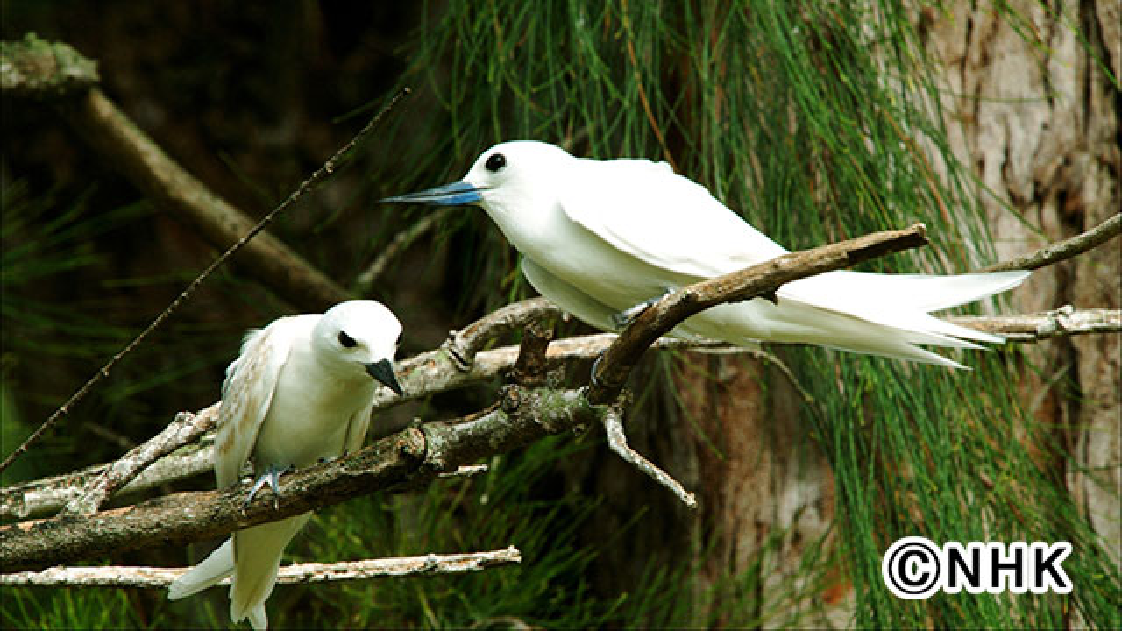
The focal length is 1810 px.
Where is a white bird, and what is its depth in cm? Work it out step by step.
Position in the image: (682, 246)
Endpoints: (388, 198), (998, 340)
Apparent span = √((998 - 388)² + (340 - 198)²) = 626 px
True span ≈ 29.0 cm
Distance from the camera = focal length · true span / apparent span = 1810 · 29.0 / 626 = 83.8 cm
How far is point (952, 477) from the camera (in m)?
1.053
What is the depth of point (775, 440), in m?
1.224
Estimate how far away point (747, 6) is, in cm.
99.6
